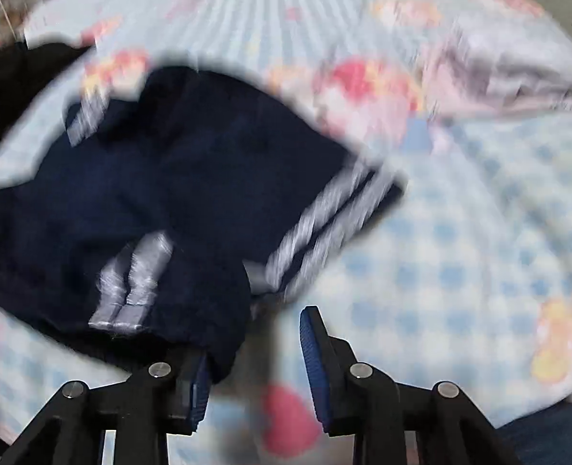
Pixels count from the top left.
Depth estimate for point (308, 250), please.
Roughly 16.6 centimeters from the viewpoint.
Does the camera see point (416, 252) at a greater distance than point (391, 434)? (Y/N)
Y.
the depth at point (164, 225)?
It's roughly 16.5 centimeters from the lens.
What's the z-distance of point (212, 334) from the camera?
I'd estimate 10.4 centimeters.
the depth at point (397, 95)?
Somewhere near 30.1 centimeters.
Quick check: how far is point (308, 250) from point (416, 252)?
I'd say 6.9 centimeters.
